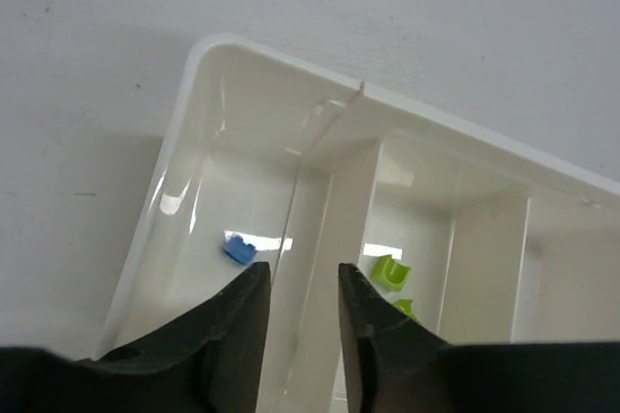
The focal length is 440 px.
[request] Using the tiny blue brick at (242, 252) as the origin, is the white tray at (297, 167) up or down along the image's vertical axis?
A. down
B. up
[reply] B
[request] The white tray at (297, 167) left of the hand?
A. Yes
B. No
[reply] A
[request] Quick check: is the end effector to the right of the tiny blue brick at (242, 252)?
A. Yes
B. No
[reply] A
